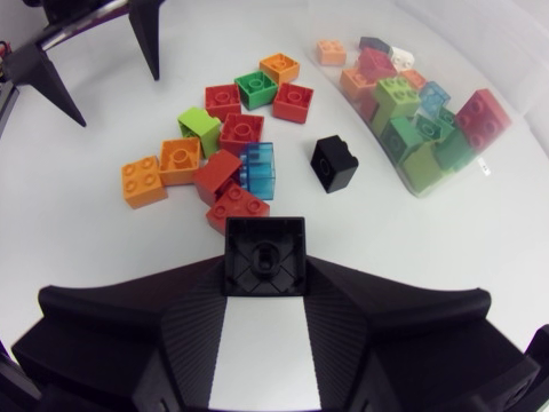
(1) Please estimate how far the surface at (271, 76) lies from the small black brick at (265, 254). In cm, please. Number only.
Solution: 21.5
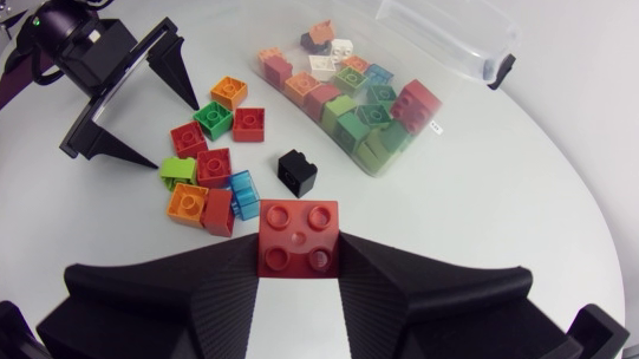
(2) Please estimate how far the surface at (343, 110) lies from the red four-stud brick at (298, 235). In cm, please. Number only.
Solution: 17.6
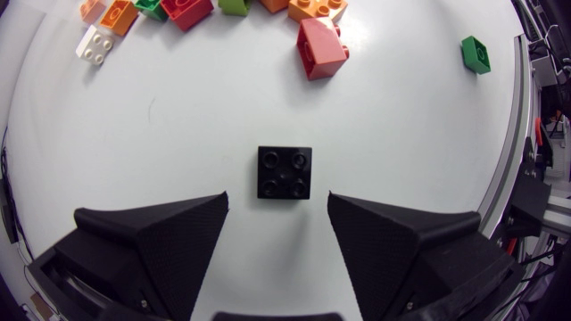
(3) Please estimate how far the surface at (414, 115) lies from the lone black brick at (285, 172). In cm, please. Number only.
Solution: 11.4
